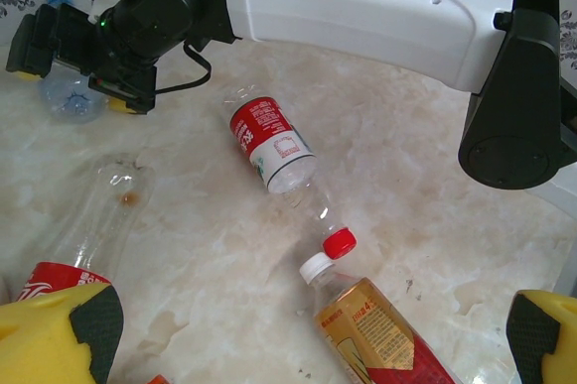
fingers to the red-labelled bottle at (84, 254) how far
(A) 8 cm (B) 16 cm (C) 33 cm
(C)
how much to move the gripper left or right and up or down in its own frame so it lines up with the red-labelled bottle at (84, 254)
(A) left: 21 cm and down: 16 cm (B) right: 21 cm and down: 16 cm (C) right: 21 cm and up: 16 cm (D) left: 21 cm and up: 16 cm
(A)
